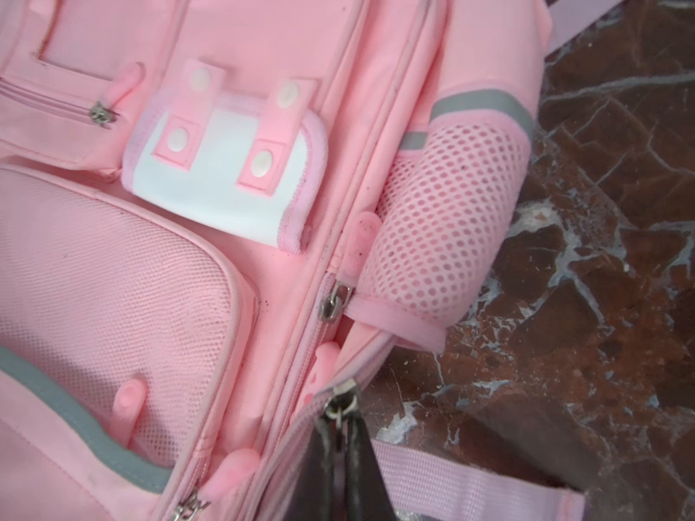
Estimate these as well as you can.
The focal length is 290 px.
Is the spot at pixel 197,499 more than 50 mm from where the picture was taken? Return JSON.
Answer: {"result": true}
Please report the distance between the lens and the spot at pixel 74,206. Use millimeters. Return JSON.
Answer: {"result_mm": 154}
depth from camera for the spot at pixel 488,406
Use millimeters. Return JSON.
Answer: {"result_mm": 181}
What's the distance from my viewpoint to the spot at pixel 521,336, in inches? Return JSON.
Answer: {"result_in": 7.3}
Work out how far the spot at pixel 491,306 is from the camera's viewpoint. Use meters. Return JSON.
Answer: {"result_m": 0.189}
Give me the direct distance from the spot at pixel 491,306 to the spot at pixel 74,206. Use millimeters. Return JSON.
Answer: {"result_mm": 249}
